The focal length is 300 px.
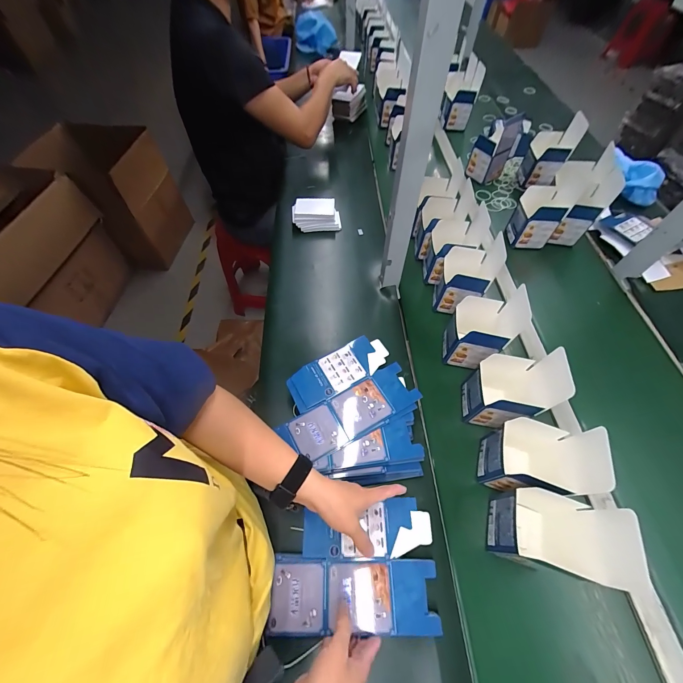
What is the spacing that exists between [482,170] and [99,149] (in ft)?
4.753

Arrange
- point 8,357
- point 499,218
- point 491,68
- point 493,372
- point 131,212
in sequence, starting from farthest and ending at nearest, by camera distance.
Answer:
point 131,212 → point 491,68 → point 499,218 → point 493,372 → point 8,357

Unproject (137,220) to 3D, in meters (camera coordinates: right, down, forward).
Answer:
(-1.001, -0.593, 1.492)

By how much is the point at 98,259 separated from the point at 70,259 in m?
0.105

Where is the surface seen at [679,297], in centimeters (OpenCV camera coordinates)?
(74.7, -9.8, 67.1)

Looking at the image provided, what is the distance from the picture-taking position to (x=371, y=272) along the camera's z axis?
74.7 cm

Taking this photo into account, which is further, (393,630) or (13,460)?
(393,630)

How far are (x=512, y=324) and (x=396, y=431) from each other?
0.307 m

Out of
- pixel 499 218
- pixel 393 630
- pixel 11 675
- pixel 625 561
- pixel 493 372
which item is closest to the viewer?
pixel 11 675

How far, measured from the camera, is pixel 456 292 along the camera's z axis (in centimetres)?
63.5

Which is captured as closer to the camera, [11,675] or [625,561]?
[11,675]

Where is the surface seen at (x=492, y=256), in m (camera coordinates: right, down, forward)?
(0.307, -0.173, 0.618)

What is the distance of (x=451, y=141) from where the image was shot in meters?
1.104

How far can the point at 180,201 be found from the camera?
1588 mm

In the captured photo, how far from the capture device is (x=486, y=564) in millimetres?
502

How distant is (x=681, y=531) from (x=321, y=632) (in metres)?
0.568

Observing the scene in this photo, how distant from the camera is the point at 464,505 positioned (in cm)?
54.2

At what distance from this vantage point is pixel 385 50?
1.084 m

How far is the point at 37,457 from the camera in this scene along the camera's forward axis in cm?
16.5

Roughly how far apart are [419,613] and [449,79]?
4.497 ft

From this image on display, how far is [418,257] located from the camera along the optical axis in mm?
767

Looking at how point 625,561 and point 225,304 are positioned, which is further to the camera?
point 225,304

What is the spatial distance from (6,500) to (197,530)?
0.102m
